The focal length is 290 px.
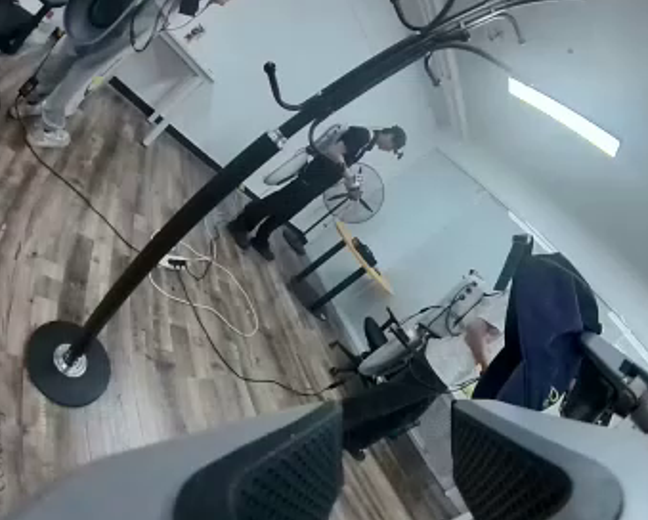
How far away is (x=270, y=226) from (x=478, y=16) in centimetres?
243.4

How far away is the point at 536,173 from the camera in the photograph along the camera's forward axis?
308.8 cm

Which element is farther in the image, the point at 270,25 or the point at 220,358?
the point at 270,25

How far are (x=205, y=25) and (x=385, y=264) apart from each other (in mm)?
3130

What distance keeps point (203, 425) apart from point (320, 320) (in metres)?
1.911

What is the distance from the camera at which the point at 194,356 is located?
4.474 ft

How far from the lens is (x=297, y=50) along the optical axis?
8.617ft

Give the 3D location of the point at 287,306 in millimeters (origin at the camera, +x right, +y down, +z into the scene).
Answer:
(-328, 414, 2593)

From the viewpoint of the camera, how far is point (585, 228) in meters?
2.550

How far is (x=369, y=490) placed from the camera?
1.572 metres

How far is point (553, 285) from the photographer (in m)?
0.272

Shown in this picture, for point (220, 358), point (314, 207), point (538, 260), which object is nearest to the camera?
point (538, 260)

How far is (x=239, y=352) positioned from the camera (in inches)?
65.84

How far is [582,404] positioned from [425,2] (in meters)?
3.446

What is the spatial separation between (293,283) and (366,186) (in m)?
1.682

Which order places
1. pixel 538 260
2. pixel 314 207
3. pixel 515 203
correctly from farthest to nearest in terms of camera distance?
pixel 314 207 → pixel 515 203 → pixel 538 260

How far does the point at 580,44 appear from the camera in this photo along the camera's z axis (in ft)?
5.815

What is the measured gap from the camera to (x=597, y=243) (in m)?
2.431

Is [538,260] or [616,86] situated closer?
[538,260]

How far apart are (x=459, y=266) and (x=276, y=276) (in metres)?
2.032

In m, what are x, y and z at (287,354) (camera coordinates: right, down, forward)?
(-0.275, 0.677, 2.056)

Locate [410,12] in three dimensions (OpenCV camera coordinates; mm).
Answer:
(812, -2830, 2581)

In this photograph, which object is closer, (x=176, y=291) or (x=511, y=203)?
(x=176, y=291)
